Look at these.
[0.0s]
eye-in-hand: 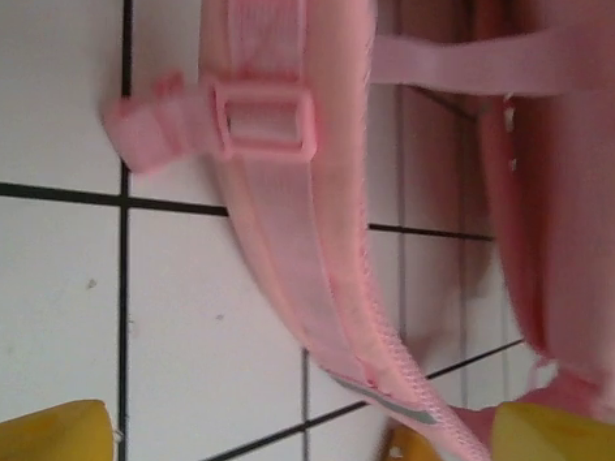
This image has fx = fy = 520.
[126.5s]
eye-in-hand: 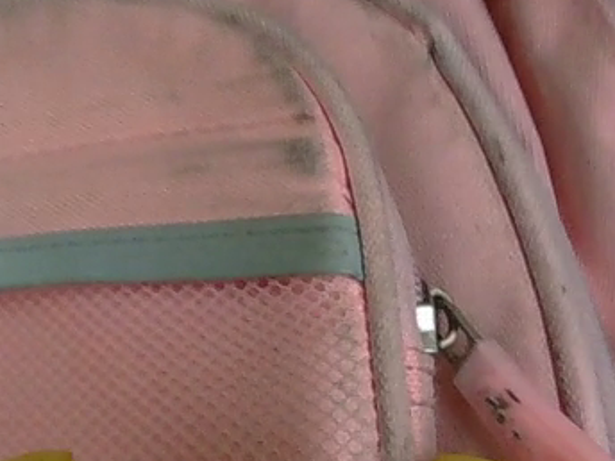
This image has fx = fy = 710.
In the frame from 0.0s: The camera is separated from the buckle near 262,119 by 14.5 centimetres.
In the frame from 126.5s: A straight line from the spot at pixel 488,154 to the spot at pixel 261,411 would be 6.0 centimetres long.
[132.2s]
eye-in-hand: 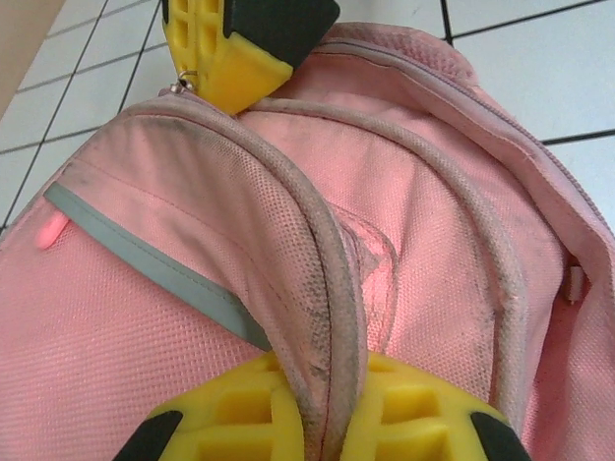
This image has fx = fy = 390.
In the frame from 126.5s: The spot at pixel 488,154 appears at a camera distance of 12.5 centimetres.
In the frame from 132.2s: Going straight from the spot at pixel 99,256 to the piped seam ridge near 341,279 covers 11.2 centimetres.
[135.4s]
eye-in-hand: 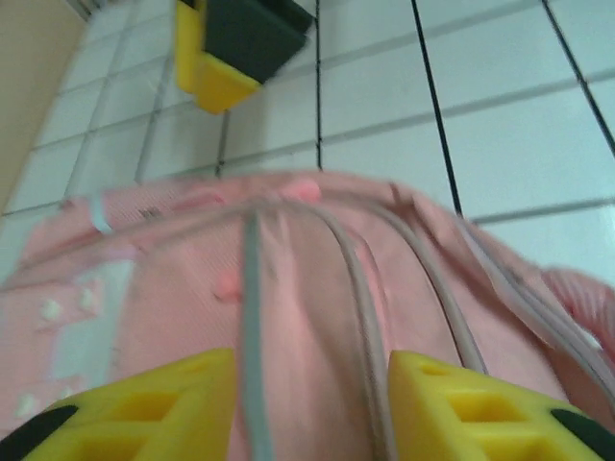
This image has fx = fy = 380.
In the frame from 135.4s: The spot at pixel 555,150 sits 25.4 centimetres from the camera.
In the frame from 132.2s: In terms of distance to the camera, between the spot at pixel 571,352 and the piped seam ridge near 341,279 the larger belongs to the spot at pixel 571,352.
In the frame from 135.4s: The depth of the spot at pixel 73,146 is 47.1 centimetres.
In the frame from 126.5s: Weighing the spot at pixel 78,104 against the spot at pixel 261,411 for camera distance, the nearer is the spot at pixel 261,411.
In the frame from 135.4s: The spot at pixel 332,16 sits 40.7 centimetres from the camera.
